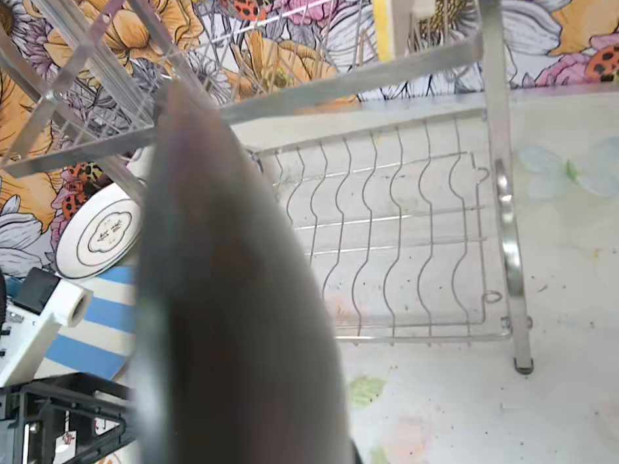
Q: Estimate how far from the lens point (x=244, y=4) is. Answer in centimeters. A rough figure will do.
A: It's roughly 66 cm from the lens.
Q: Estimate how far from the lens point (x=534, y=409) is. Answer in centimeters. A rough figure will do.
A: It's roughly 39 cm from the lens.
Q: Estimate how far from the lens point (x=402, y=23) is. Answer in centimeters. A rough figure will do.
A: It's roughly 19 cm from the lens.
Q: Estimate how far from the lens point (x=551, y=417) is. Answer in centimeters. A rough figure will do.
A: It's roughly 38 cm from the lens.
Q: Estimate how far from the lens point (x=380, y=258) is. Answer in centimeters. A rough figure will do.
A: It's roughly 52 cm from the lens.
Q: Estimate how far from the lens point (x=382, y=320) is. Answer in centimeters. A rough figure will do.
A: It's roughly 48 cm from the lens.
